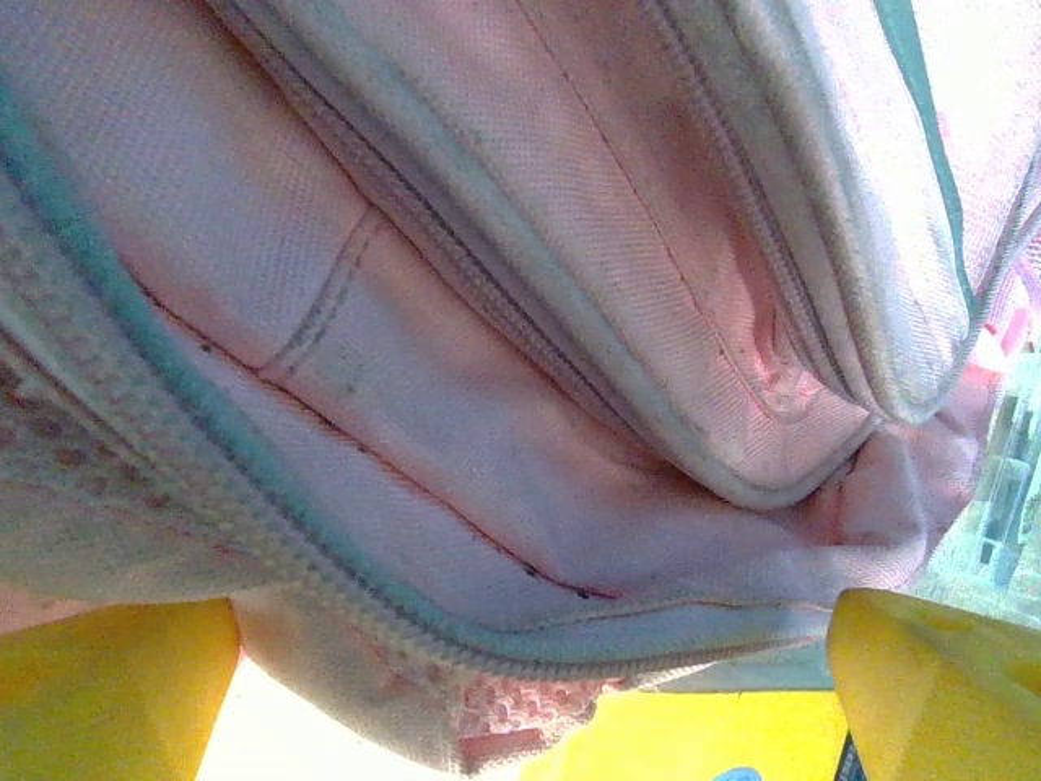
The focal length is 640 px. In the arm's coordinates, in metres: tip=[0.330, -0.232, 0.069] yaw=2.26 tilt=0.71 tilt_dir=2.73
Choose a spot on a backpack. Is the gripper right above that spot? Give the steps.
Backpack: at (488, 488)
Where the gripper would land: (529, 622)
Gap right in the image ~ 0.000 m
Gap up in the image ~ 0.018 m
Image right, in the arm's axes = (cos(yaw), sin(yaw)) = (cos(2.26), sin(2.26)) = (-0.636, 0.772)
Image up, in the arm's axes = (-sin(yaw), cos(yaw)) = (-0.772, -0.636)
Move = gap right * image right + gap up * image up = 0.000 * (-0.636, 0.772) + 0.018 * (-0.772, -0.636) = (-0.014, -0.011) m
New position = tip + move = (0.330, -0.232) + (-0.014, -0.011) = (0.316, -0.243) m
Length of the move = sqrt((-0.014)**2 + (-0.011)**2) = 0.018 m
Lined up (within 0.02 m)? 0.018 < 0.02, so yes
